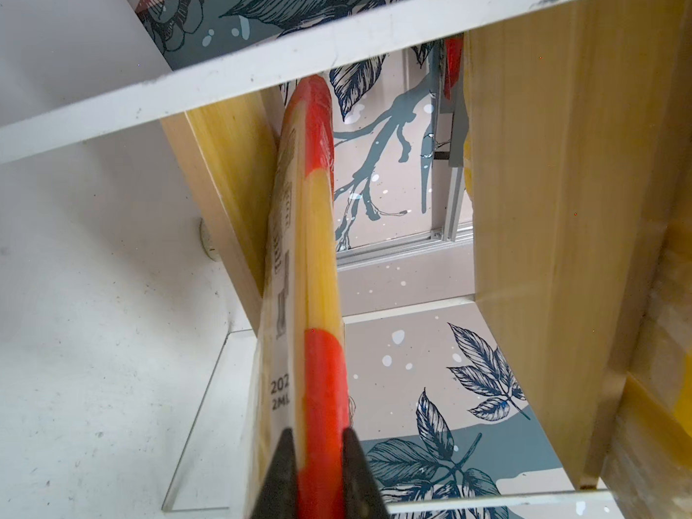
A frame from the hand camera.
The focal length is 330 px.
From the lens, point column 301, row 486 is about 3.0 inches away.
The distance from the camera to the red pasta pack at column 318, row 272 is 4.4 inches.
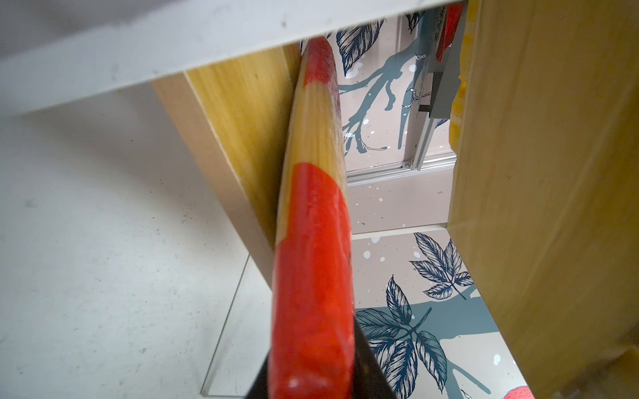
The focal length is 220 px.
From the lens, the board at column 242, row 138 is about 3.2 inches away.
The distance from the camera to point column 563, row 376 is 6.4 inches.
